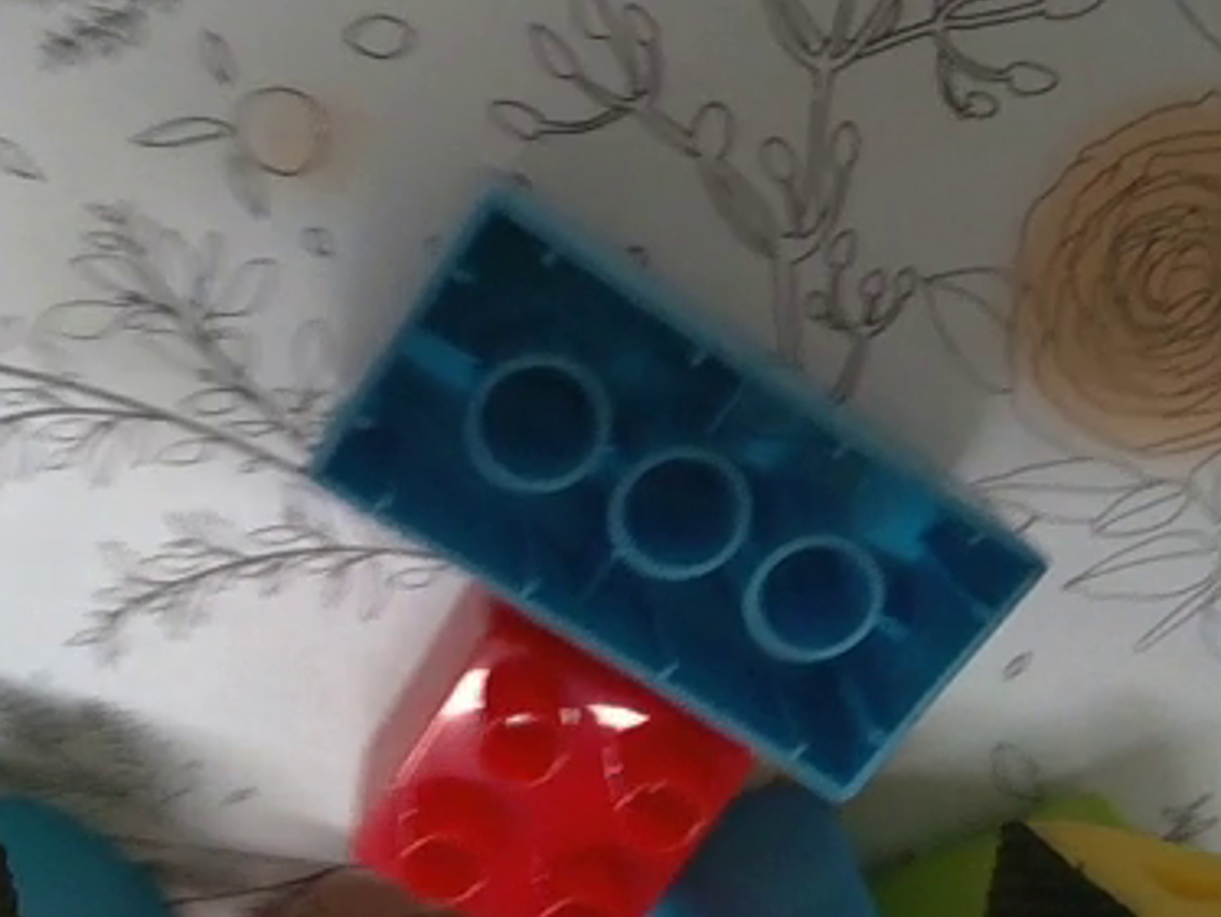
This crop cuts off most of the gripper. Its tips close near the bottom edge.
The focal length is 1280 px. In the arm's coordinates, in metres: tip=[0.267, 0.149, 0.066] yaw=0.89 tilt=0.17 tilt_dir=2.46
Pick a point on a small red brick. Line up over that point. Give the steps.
Small red brick: at (546, 817)
Where the gripper would land: (500, 672)
Error right in the image ≈ 0.005 m
Error up in the image ≈ -0.017 m
Image right, in the arm's axes = (cos(yaw), sin(yaw)) = (cos(0.89), sin(0.89)) = (0.629, 0.777)
Image up, in the arm's axes = (-sin(yaw), cos(yaw)) = (-0.777, 0.629)
Move = error right × image right + error up × image up = 0.005 × (0.629, 0.777) + (-0.017) × (-0.777, 0.629) = (0.016, -0.007) m
Goal = tip + move = (0.267, 0.149) + (0.016, -0.007) = (0.283, 0.142) m
Distance to move = √(0.016² + (-0.007)²) = 0.017 m
Lined up to begin with (within 0.02 m)? 0.017 < 0.02, so yes
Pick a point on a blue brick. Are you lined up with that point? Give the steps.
Blue brick: at (677, 523)
Where the gripper would land: (500, 672)
Error right in the image ≈ 0.017 m
Error up in the image ≈ 0.017 m
Image right, in the arm's axes = (cos(yaw), sin(yaw)) = (cos(0.89), sin(0.89)) = (0.629, 0.777)
Image up, in the arm's axes = (-sin(yaw), cos(yaw)) = (-0.777, 0.629)
Move = error right × image right + error up × image up = 0.017 × (0.629, 0.777) + 0.017 × (-0.777, 0.629) = (-0.003, 0.024) m
Goal = tip + move = (0.267, 0.149) + (-0.003, 0.024) = (0.264, 0.173) m
Distance to move = √((-0.003)² + 0.024²) = 0.024 m
Lined up (within 0.02 m)? 0.024 ≥ 0.02, so no
